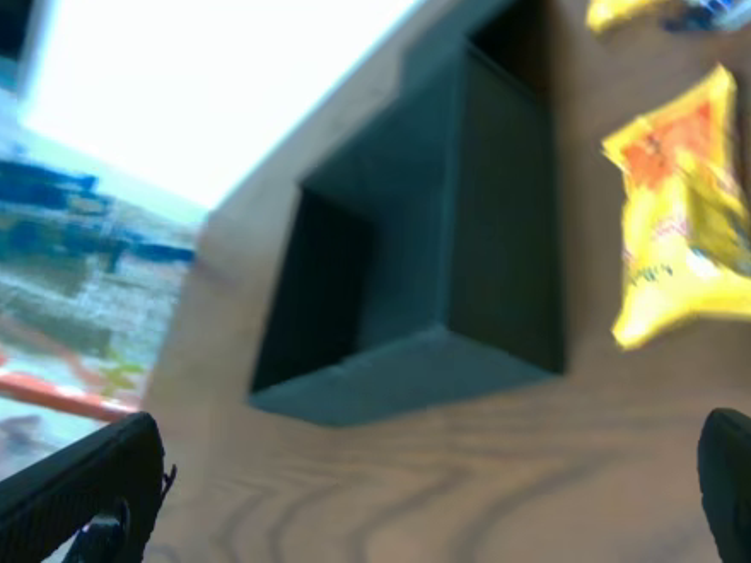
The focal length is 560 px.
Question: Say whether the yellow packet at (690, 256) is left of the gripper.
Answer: No.

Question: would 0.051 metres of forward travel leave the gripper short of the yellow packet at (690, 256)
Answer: Yes.

